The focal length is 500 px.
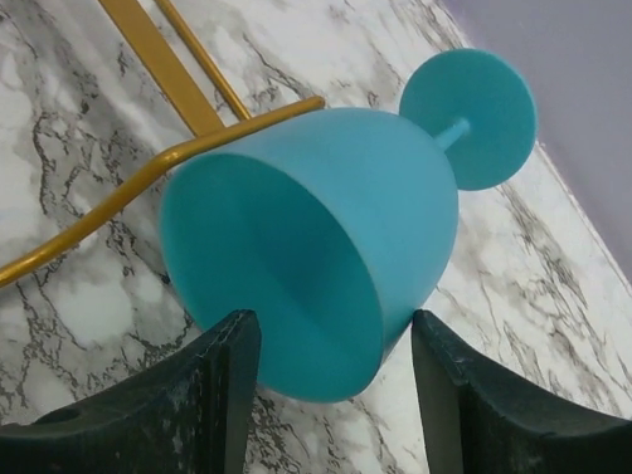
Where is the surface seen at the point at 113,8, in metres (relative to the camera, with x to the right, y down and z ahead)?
(-0.059, -0.068, 0.152)

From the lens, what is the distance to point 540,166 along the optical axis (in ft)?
1.24

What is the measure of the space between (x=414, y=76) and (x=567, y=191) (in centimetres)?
20.7

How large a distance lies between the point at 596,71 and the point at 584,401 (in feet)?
0.79

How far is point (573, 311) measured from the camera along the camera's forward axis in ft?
1.04

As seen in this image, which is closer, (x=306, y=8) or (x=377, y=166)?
(x=377, y=166)

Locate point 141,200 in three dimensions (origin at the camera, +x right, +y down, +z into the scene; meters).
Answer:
(-0.063, -0.013, 0.183)

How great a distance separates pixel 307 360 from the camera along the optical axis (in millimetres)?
162

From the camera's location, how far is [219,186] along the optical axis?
0.16m

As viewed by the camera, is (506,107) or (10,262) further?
(506,107)

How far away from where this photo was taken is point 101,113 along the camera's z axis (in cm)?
19.0

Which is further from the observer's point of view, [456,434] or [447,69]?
[447,69]

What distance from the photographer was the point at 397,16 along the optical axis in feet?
1.14

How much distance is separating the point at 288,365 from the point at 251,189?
0.197ft

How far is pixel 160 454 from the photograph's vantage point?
7.3 cm

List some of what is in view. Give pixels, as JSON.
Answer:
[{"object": "teal wine glass", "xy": [322, 230]}, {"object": "gold wine glass rack", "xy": [152, 48]}]

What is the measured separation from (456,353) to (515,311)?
200mm

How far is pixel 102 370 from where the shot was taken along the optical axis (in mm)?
153
